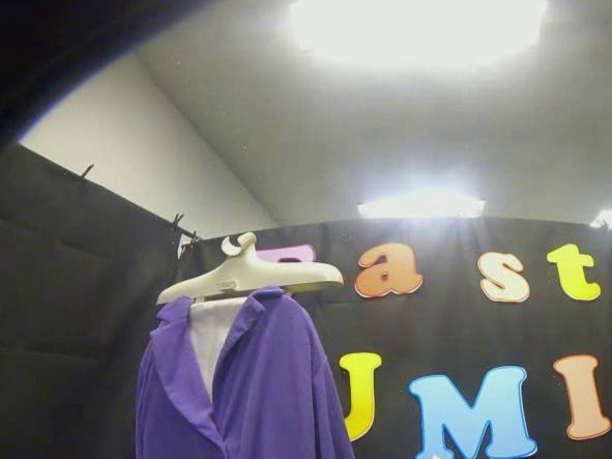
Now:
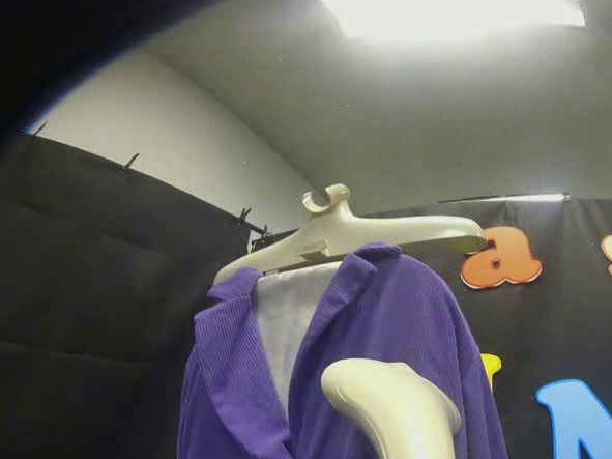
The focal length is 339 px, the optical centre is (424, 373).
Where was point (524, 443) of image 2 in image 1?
[397, 426]
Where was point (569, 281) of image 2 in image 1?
[446, 292]
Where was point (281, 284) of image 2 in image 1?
[206, 311]
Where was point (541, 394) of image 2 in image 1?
[412, 386]
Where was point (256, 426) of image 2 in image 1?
[192, 405]
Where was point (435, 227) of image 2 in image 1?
[311, 273]
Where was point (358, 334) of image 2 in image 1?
[252, 350]
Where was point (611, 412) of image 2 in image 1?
[470, 403]
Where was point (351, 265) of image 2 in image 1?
[249, 305]
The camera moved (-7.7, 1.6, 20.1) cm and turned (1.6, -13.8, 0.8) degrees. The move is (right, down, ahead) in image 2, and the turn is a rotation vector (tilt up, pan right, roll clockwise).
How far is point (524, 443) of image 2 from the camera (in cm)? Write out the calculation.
Match in image 1: (397, 426)
Lens distortion: too large to triangulate
Depth by eye ≈ 75.0 cm
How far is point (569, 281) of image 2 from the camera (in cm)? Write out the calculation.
Match in image 1: (446, 292)
Lens distortion: too large to triangulate
Depth by eye ≈ 83.1 cm
